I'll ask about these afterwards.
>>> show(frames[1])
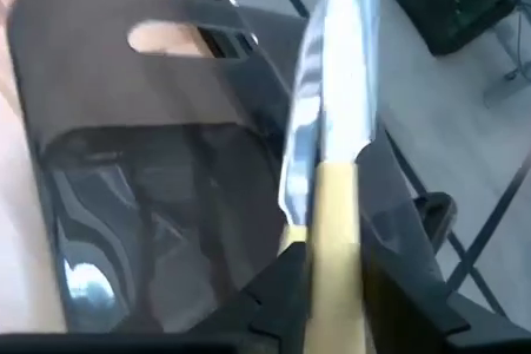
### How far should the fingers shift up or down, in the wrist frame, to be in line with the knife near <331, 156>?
up 2.8 centimeters

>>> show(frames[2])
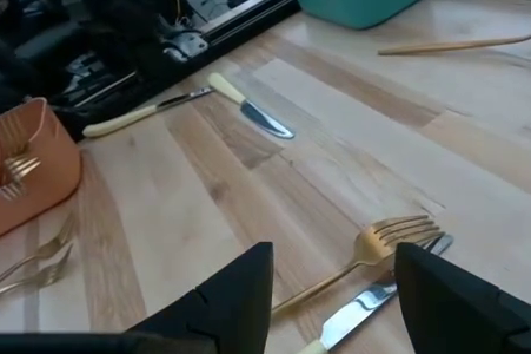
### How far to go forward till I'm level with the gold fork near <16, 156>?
28.7 centimeters

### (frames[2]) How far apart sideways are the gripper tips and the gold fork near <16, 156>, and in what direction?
left 31.2 centimeters

